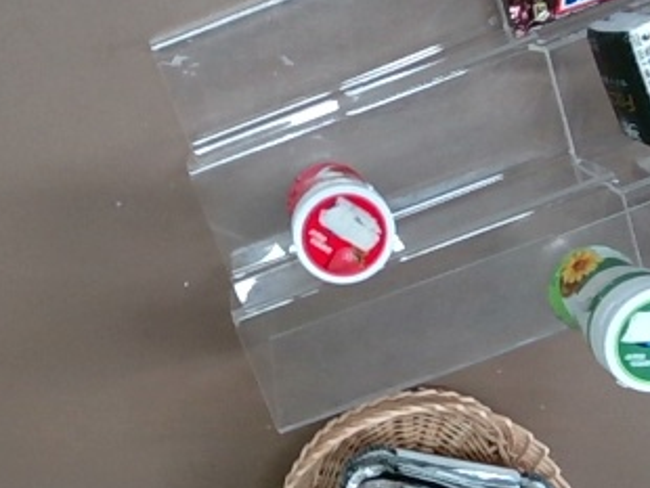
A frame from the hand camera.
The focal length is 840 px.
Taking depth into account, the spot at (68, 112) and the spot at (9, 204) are 7.9 centimeters apart.
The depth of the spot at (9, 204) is 57.7 centimeters.
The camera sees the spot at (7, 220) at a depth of 58.0 centimeters.
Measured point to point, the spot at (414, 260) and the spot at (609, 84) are 17.1 centimeters apart.
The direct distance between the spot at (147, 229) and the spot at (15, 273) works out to 10.2 centimeters.
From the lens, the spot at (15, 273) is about 59.0 centimeters away.
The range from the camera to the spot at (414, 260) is 58.0 centimeters.
